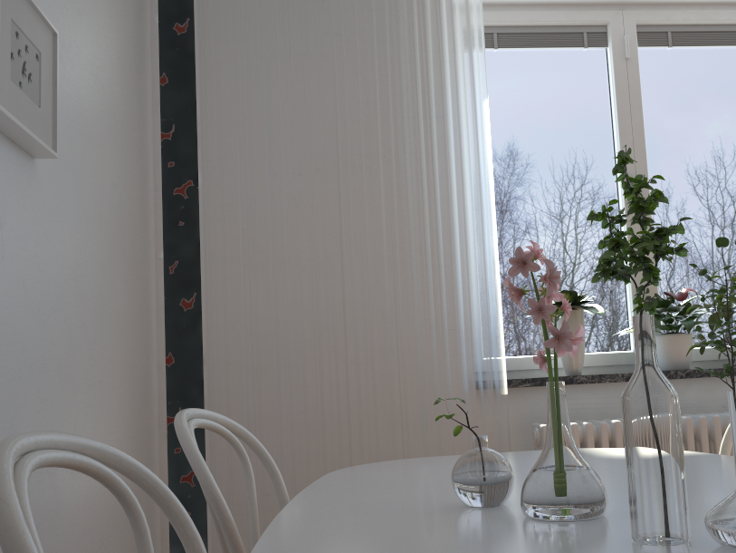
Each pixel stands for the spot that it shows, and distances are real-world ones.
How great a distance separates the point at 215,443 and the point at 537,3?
2.13 m

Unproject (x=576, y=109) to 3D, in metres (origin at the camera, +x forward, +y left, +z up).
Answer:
(3.27, -0.85, 0.68)

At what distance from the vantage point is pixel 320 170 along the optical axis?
2.83m

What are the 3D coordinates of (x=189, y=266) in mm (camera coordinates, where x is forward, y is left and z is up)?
(2862, 627, 33)

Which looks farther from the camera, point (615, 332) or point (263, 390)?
point (615, 332)

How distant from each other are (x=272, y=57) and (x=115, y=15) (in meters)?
0.60

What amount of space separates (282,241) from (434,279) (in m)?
0.55

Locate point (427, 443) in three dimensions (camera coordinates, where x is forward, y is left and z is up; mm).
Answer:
(2726, -205, -572)

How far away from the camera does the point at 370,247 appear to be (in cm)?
280

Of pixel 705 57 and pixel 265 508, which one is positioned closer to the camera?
pixel 265 508

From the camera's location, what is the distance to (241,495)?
2.68 meters

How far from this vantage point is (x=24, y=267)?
5.25 feet

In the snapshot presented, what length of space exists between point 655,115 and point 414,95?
110 centimetres

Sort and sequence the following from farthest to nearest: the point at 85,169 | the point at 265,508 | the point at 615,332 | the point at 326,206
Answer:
the point at 615,332, the point at 326,206, the point at 265,508, the point at 85,169

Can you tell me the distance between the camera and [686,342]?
2.92 metres

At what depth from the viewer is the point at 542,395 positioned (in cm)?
285

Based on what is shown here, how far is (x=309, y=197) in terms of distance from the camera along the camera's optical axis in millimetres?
2821

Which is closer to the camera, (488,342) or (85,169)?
(85,169)

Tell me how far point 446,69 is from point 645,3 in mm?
1017

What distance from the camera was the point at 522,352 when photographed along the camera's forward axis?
123 inches

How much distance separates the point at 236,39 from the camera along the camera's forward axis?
287cm

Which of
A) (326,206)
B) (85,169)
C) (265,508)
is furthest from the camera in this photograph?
(326,206)

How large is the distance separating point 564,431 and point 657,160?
255 centimetres
